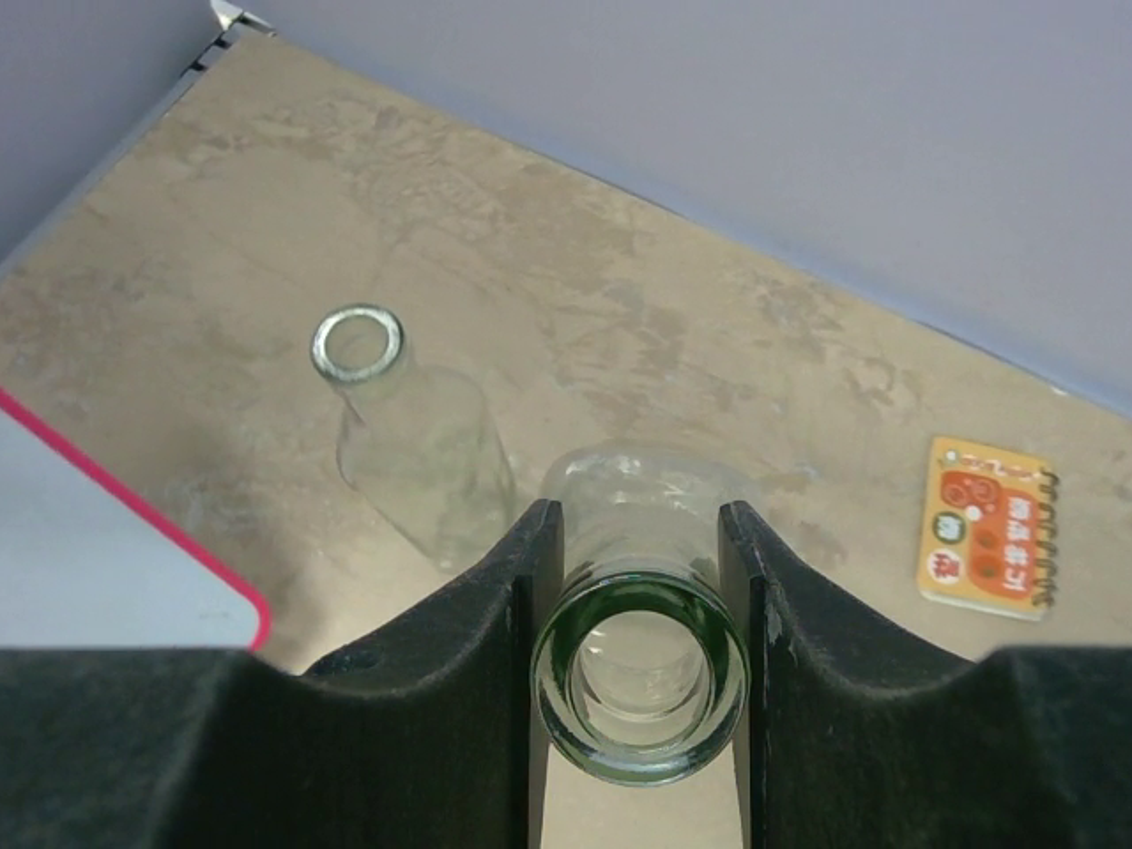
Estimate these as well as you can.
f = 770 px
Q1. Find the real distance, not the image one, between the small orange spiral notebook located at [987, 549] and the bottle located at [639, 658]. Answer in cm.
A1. 42.8 centimetres or so.

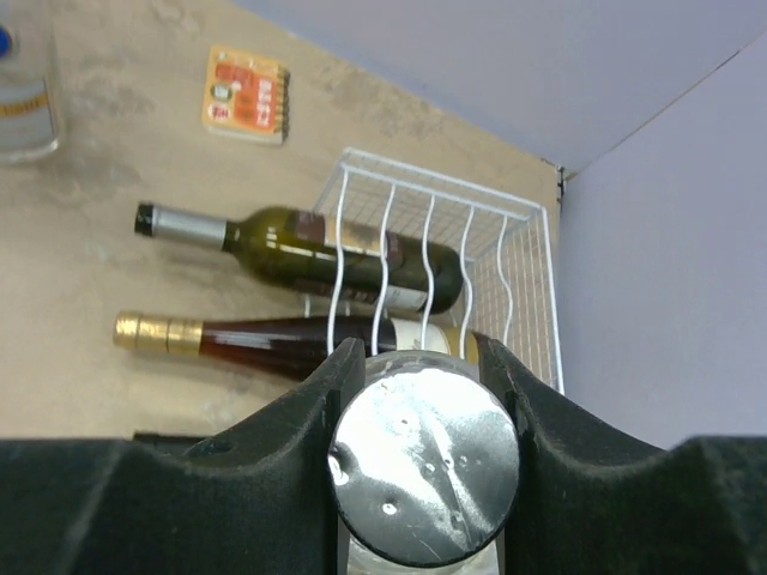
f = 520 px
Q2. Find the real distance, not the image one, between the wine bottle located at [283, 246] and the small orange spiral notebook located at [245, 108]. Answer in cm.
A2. 20.1 centimetres or so.

